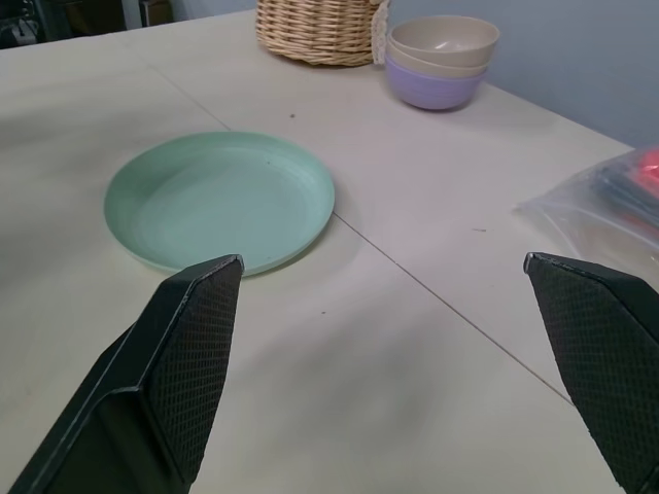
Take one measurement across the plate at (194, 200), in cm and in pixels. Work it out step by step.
Physical size ≈ 19.7 cm
Endpoints: (105, 197), (333, 206)
Size in pixels = √((333 − 105)² + (206 − 197)²) = 228 px
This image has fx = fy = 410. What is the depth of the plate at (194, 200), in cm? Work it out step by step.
Depth = focal length × physical size / size in pixels = 410 × 19.7 / 228 = 35.4 cm
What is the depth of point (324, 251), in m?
0.343
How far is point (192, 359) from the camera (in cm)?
7.1
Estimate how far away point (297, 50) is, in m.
0.574
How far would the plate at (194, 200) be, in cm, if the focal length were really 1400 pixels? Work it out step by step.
Depth = focal length × physical size / size in pixels = 1400 × 19.7 / 228 = 121.0 cm
